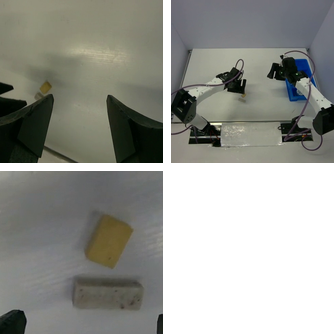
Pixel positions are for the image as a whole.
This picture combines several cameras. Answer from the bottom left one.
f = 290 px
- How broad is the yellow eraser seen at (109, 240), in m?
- My estimate is 0.025 m.
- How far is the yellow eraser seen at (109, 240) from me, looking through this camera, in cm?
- Somewhere near 19.7 cm.
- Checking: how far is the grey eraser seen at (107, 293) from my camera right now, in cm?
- The grey eraser seen at (107, 293) sits about 21.6 cm away.
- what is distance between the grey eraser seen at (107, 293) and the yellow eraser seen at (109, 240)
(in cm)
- I get 4.1 cm.
